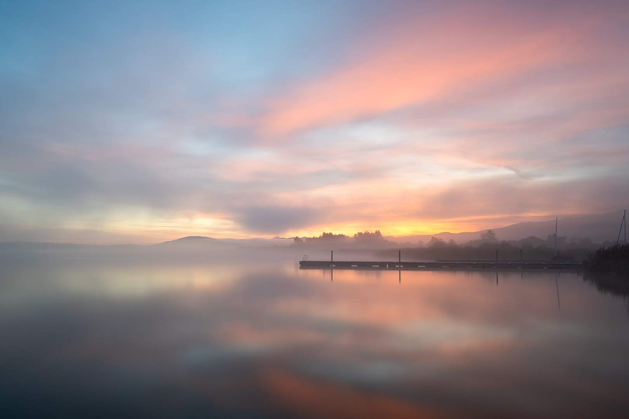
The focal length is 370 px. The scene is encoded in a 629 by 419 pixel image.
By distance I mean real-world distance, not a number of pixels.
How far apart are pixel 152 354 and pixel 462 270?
71.8 feet

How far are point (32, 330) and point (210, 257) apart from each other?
50.9 metres

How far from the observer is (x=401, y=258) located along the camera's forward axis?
5178 cm

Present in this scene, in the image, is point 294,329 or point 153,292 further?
point 153,292

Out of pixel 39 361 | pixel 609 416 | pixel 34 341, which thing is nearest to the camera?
pixel 609 416

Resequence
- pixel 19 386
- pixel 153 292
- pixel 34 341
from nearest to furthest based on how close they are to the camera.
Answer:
pixel 19 386 < pixel 34 341 < pixel 153 292

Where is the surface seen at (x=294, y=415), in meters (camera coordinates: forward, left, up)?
(4.23, 0.23, -2.35)

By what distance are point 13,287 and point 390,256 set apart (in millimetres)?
53675

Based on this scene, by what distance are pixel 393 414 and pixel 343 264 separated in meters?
24.2

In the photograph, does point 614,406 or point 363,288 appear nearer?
point 614,406

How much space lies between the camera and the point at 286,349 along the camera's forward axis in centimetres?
678

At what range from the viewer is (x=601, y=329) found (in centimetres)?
811

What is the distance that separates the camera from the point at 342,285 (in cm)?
1678

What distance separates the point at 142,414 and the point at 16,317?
859 centimetres

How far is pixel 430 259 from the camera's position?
132ft

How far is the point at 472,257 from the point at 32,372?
38.8m

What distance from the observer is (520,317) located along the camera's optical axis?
9.45 metres

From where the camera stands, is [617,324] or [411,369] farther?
[617,324]

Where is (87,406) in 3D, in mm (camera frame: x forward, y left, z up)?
(4594, 2808, -2434)

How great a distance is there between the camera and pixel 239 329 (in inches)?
332

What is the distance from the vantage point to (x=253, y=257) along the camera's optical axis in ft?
204

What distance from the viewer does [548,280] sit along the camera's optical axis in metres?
17.7

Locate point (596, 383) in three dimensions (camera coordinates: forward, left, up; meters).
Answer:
(5.03, -3.82, -2.36)
